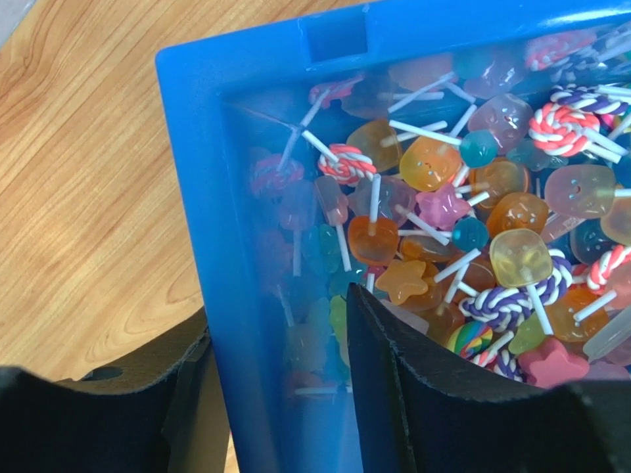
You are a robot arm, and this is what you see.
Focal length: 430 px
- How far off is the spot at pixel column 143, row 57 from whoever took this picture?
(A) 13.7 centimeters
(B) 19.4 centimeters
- B
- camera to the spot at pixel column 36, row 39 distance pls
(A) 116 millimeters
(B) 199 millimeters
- B
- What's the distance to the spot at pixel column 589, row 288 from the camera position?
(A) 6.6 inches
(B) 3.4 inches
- A
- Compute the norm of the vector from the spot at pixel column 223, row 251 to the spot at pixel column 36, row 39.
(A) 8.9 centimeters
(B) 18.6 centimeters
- B
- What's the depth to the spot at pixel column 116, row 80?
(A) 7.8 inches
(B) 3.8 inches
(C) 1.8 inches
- A
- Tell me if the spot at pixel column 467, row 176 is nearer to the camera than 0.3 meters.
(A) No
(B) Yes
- B
